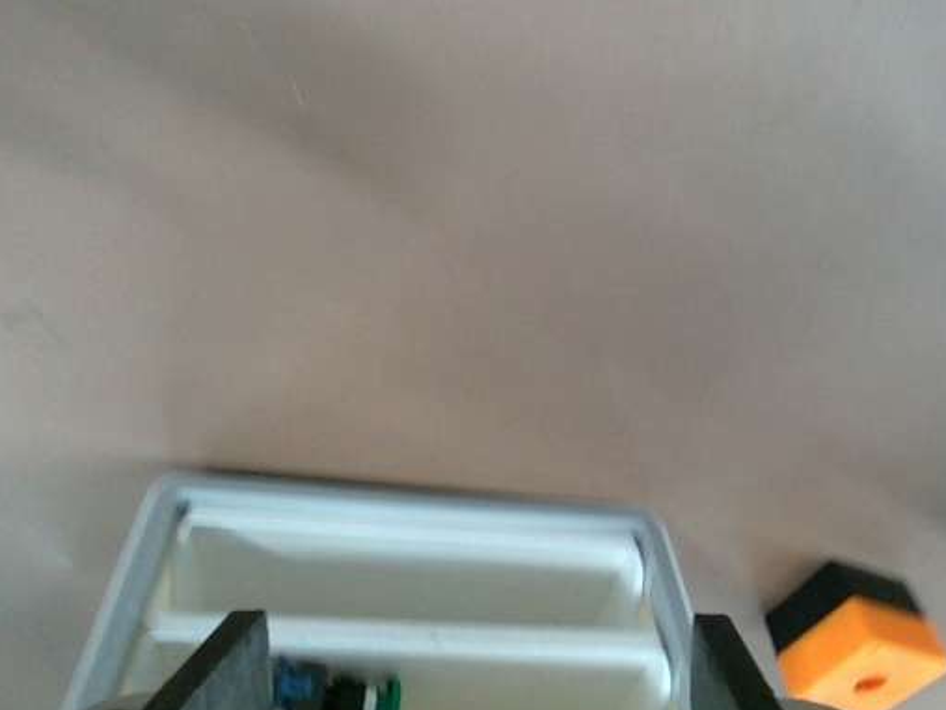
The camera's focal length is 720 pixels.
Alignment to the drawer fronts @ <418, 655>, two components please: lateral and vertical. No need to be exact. Left by 42 millimeters, down by 87 millimeters
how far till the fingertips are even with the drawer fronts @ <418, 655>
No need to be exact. 179 millimeters
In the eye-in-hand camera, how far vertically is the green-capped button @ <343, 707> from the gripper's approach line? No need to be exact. Down by 112 millimeters
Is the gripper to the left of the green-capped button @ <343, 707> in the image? No
